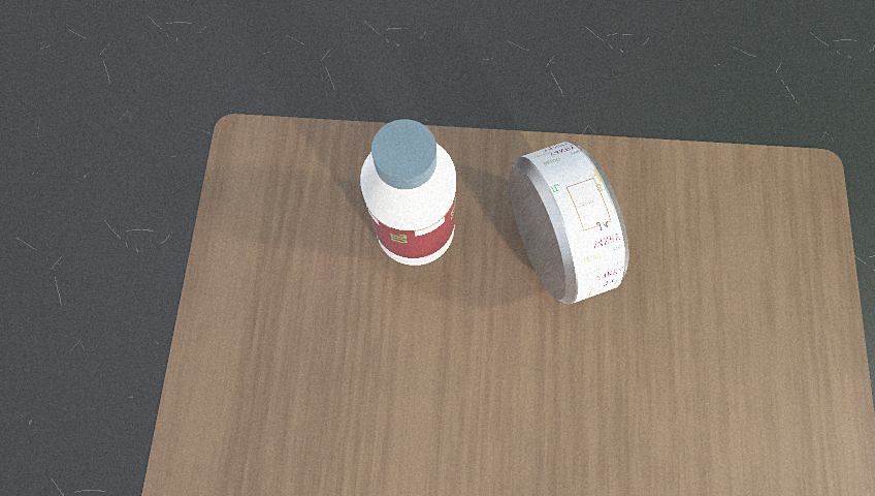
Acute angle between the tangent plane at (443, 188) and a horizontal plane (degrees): 63
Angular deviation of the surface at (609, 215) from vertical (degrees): 71
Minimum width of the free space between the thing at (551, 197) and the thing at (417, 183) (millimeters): 34
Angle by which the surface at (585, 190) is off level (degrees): 1
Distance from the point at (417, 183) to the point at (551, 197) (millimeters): 67
